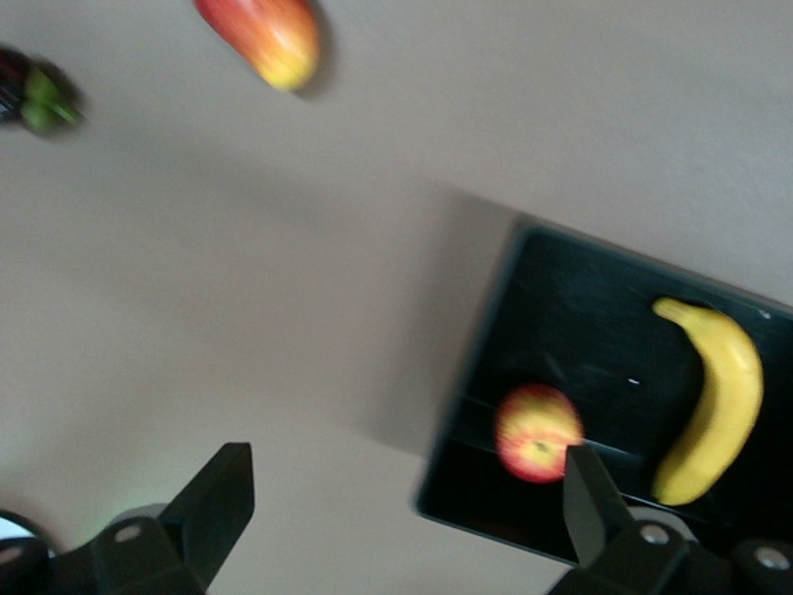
Input: Which side of the banana is the midpoint between the apple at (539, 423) and the banana, left or right?
Output: left
Input: Suppose the apple is dragged straight away from the banana. Which way does it move in the camera's view, right or left?
Output: left
